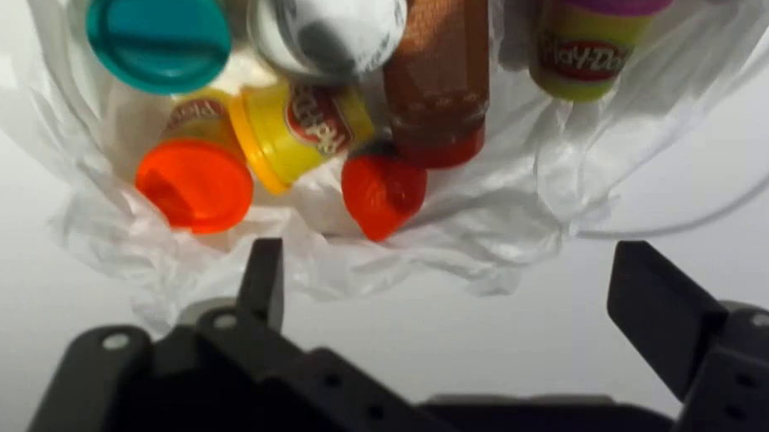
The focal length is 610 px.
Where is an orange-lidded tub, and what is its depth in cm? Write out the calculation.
Pixel: (196, 185)
Edge pixels: (174, 108), (207, 232)
Size in pixels = sqrt((207 - 174)^2 + (232 - 108)^2) = 128 px
True size: about 5.8 cm
Depth = focal length * true size / size in pixels = 610 * 5.8 / 128 = 27.6 cm
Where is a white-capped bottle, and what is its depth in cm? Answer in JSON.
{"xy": [343, 9], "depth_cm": 19.0}
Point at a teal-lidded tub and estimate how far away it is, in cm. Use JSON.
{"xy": [159, 30], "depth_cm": 22.2}
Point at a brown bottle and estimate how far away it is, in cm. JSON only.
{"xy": [438, 48], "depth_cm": 23.2}
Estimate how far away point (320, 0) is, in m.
0.19
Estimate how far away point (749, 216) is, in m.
0.37
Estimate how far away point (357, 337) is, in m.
0.46
